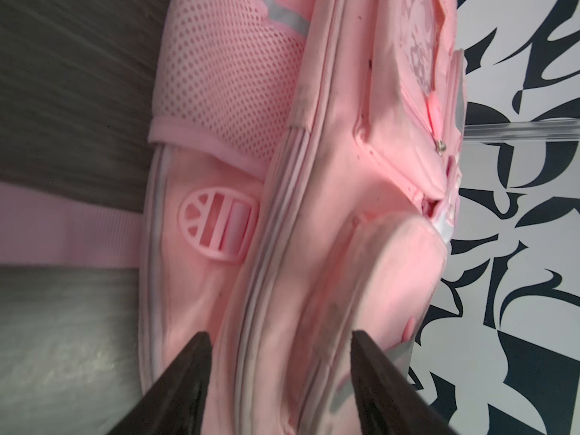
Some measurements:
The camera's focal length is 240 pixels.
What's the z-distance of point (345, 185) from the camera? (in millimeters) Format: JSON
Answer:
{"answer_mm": 117}
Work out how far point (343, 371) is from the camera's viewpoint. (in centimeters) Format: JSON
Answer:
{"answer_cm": 11.1}
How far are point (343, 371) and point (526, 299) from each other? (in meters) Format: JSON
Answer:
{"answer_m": 0.744}
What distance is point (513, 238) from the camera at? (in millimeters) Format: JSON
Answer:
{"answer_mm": 646}
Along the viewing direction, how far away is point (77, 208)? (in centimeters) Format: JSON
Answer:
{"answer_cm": 10.1}
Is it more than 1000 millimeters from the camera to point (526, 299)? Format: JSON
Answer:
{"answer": false}
